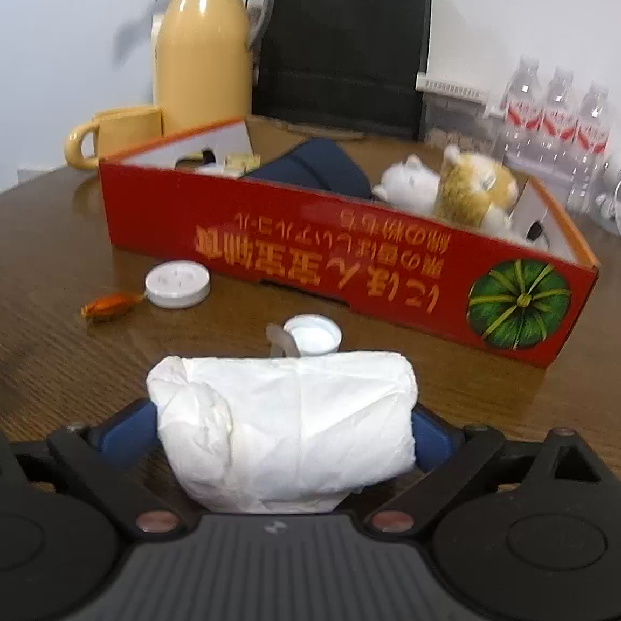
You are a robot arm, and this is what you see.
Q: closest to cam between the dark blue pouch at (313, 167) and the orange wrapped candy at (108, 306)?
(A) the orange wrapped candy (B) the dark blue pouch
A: (A) the orange wrapped candy
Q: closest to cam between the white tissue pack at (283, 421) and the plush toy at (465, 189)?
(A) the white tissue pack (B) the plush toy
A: (A) the white tissue pack
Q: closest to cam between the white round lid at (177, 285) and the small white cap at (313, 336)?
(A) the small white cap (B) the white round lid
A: (A) the small white cap
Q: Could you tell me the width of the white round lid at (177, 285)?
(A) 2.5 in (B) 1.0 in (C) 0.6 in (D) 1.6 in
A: (D) 1.6 in
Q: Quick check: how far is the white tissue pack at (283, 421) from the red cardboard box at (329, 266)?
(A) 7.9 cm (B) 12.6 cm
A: (B) 12.6 cm
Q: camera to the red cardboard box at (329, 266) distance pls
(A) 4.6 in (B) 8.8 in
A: (B) 8.8 in
